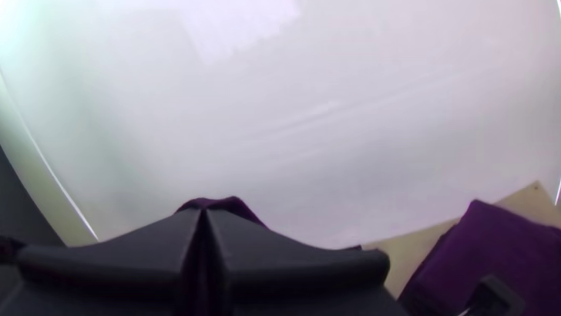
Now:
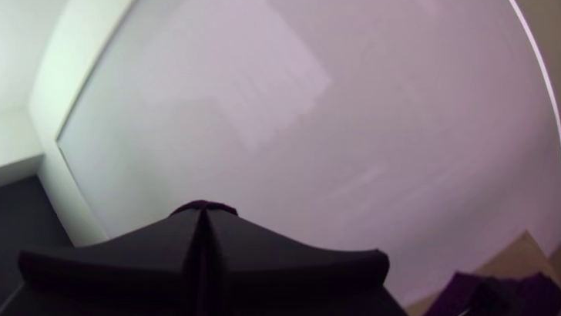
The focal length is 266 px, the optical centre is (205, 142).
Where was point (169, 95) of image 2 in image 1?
out of view
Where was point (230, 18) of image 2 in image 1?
out of view
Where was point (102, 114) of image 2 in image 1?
out of view
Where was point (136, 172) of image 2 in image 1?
[50, 36]
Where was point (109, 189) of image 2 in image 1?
[24, 65]
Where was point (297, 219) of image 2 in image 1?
[240, 92]
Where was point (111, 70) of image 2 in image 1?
out of view
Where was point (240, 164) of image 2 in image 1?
[170, 10]
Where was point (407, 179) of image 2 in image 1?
[402, 61]
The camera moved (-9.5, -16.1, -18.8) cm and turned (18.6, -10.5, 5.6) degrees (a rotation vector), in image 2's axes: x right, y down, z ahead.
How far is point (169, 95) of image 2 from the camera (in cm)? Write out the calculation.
Same point in image 1: out of view, so can't triangulate
Depth ≈ 84.9 cm
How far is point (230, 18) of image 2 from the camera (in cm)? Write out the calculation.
Same point in image 1: out of view, so can't triangulate
Depth ≈ 68.2 cm
